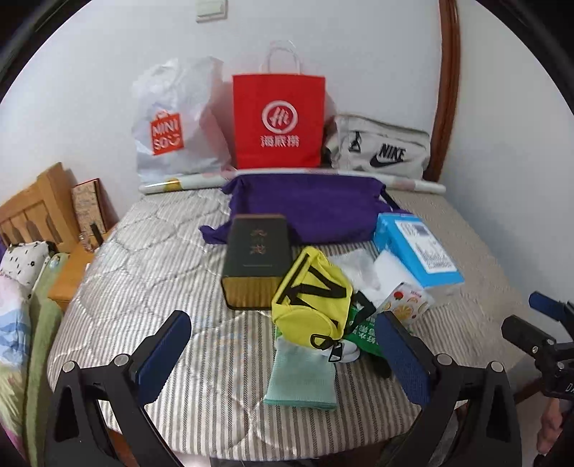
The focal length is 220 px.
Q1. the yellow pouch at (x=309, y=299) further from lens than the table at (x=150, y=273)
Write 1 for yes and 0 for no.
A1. 0

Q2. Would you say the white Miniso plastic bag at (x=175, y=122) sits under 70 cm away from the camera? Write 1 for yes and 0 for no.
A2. 1

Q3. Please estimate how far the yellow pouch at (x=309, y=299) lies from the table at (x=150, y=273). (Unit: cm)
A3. Approx. 25.2 cm.

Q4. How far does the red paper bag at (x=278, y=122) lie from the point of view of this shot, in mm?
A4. Approx. 481 mm.

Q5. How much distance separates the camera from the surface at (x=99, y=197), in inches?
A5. Approx. 23.5 in.

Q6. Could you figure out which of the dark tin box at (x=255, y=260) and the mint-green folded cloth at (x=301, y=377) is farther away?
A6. The dark tin box.

